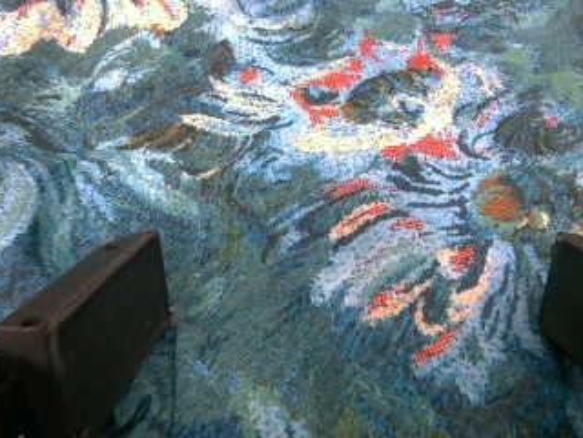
How much deeper does the point at <536, 115> sit in the image than the point at <175, 418> in m? Tell me briefly. Answer: Taking the point at <175, 418> as the reference, the point at <536, 115> is farther away by 0.036m.
Please report the distance between the lens and the point at <268, 179>. (in m) Tell me briefly. Answer: Seen from the camera, the point at <268, 179> lies at a depth of 0.117m.
How far does the point at <175, 418> sit from the point at <536, 115> in m? Tell me briefly. Answer: The Euclidean distance from the point at <536, 115> to the point at <175, 418> measures 0.134m.
Please determine how far apart the point at <228, 272> and the point at <51, 165> are. (in m) Tell me briefly. Answer: distance from the point at <228, 272> to the point at <51, 165> is roughly 0.065m
Report the depth value at the point at <421, 327>. (in m) Tell me briefly. Answer: Measured from the camera, the point at <421, 327> is 0.095m away.
the camera and the point at <51, 165> more than 0.23m apart? Yes or no? Answer: no
Measure the straight-line distance from the point at <268, 179> to the point at <421, 327>. (in m) Tell me briefly. Answer: The estimated distance from the point at <421, 327> to the point at <268, 179> is 0.058m.
From this vantage point, how far off is the point at <228, 272> in m? Tell me briefly. Answer: The point at <228, 272> lies at roughly 0.104m from the camera.
